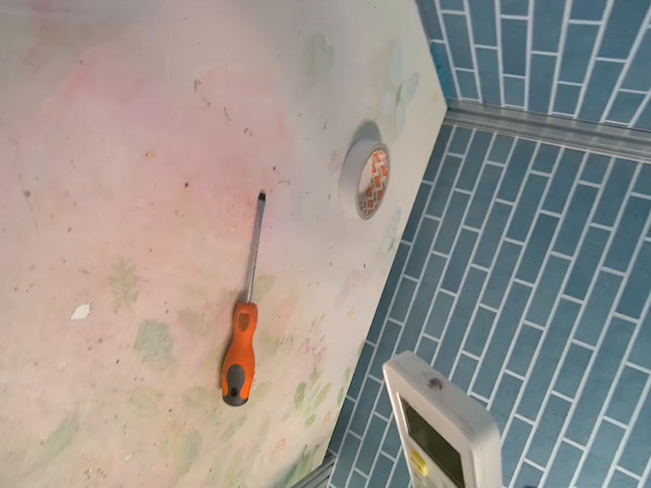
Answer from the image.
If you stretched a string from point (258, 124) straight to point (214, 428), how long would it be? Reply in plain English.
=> ~29.6cm
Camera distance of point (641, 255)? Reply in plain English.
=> About 57.2cm.
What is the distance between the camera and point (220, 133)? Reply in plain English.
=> I'd say 29.9cm.
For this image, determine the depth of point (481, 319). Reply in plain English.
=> Roughly 67.2cm from the viewpoint.
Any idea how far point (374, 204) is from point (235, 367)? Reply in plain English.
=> I'd say 28.0cm.
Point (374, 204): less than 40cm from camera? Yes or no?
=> no
